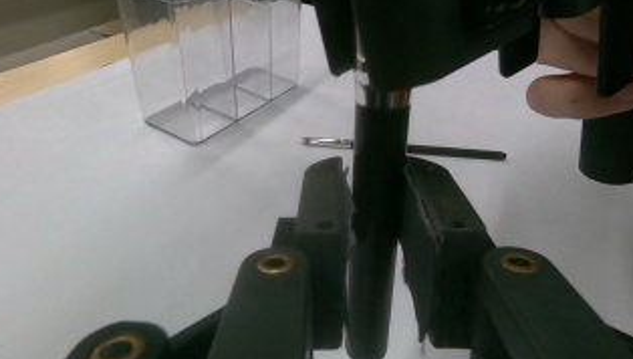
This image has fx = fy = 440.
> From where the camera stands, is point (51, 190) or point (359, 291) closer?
Point (359, 291)
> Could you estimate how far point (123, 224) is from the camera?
24.7cm
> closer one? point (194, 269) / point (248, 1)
Point (194, 269)
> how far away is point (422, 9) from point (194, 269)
18.7cm
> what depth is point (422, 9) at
7.4cm
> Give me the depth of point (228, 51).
29.7cm
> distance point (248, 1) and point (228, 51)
3.6cm
